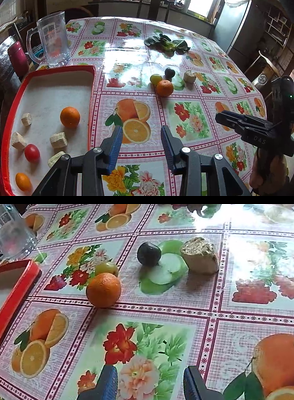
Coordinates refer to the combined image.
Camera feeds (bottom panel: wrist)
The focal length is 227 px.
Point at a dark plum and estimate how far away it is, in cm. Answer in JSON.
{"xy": [148, 253], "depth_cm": 24.1}
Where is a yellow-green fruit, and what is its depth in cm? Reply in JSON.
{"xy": [107, 268], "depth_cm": 24.2}
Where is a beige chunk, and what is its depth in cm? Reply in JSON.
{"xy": [200, 260], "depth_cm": 20.7}
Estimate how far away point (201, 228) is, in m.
0.268
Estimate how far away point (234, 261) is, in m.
0.219
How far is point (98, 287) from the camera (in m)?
0.214
